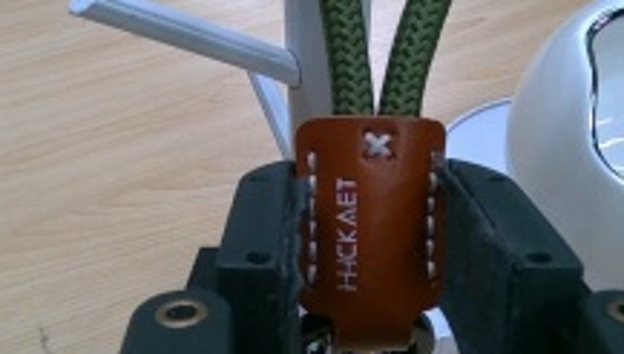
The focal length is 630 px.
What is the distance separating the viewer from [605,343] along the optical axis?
6.6 cm

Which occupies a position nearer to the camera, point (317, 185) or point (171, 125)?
point (317, 185)

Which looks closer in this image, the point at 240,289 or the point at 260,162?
the point at 240,289

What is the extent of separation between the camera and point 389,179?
9.4cm

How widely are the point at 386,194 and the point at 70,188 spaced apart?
9.79 inches

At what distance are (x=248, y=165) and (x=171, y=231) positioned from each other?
2.20 inches

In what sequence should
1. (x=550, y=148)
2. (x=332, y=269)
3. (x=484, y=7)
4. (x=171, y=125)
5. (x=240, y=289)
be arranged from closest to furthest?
(x=240, y=289) < (x=332, y=269) < (x=550, y=148) < (x=171, y=125) < (x=484, y=7)

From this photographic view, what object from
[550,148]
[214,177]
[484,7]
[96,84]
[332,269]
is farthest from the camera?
[484,7]

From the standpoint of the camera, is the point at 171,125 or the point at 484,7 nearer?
the point at 171,125

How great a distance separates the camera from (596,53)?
0.798 ft

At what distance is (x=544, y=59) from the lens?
0.743ft

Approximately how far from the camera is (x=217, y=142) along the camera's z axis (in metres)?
0.33

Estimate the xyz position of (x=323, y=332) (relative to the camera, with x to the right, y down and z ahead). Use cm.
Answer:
(0.2, 2.4, 9.6)

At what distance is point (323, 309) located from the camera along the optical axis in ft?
0.31

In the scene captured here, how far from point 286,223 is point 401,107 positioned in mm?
27

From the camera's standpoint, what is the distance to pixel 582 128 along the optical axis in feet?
0.65

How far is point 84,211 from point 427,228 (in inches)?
9.22

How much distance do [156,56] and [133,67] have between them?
0.02m

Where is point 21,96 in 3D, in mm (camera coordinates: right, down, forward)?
(-168, -46, 358)

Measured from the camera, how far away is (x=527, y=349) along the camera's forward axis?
0.08 meters

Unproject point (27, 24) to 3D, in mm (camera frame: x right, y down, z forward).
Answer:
(-190, -102, 415)

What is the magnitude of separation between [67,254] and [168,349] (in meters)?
0.23

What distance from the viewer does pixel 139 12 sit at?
114 millimetres
